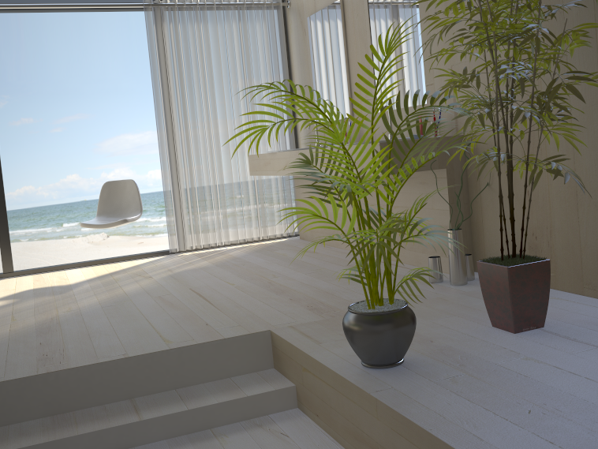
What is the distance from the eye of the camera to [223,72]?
5.89 metres

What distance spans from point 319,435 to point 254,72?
4.02 m

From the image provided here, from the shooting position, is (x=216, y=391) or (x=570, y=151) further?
(x=570, y=151)

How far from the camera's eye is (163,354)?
9.63ft

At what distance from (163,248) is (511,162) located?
13.9 m

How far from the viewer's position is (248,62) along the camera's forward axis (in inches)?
234

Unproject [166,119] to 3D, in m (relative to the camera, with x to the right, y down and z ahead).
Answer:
(-1.10, -0.87, 5.77)

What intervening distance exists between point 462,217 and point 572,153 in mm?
686

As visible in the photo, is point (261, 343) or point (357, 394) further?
point (261, 343)

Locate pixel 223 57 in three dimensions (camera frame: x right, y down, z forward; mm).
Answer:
(-639, -1418, 5872)

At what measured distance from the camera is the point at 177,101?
574 cm

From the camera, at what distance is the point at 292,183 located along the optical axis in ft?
20.3

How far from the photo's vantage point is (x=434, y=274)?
373 centimetres

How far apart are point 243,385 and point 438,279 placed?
1314 millimetres

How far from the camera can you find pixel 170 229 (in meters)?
5.82

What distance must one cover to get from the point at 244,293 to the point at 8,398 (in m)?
1.49

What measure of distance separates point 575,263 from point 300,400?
1.40m

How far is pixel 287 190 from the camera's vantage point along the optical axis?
20.2 feet

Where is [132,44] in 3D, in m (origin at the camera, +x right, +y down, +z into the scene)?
(-3.72, -4.01, 15.47)

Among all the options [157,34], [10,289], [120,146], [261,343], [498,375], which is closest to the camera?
[498,375]

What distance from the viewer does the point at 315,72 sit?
18.4ft

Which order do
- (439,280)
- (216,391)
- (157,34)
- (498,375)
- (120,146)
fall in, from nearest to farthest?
(498,375) < (216,391) < (439,280) < (157,34) < (120,146)

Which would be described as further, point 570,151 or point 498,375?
point 570,151
